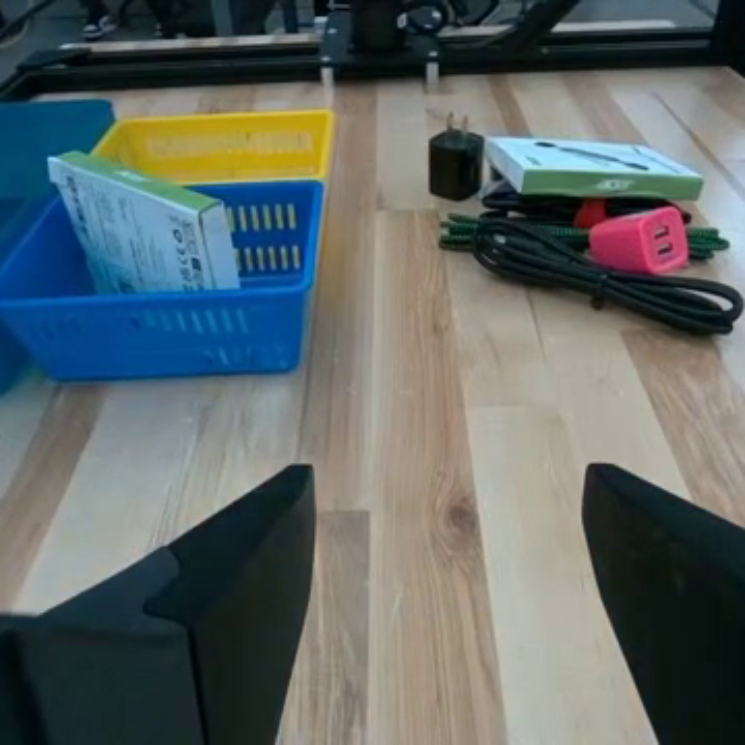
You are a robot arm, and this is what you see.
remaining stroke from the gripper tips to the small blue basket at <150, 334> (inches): 8.1
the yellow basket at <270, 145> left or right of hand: left
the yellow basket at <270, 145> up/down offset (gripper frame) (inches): up: 1.9
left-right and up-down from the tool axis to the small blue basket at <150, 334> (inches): left: 5.0, then down: 1.3
